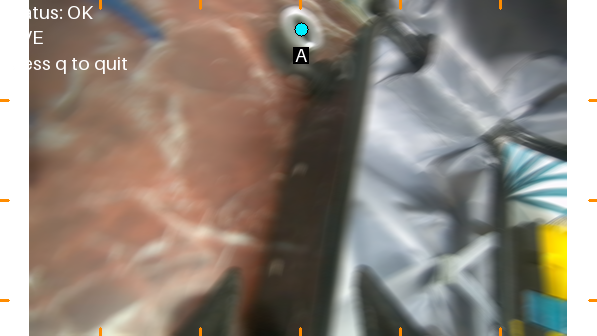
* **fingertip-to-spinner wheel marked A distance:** 254 millimeters
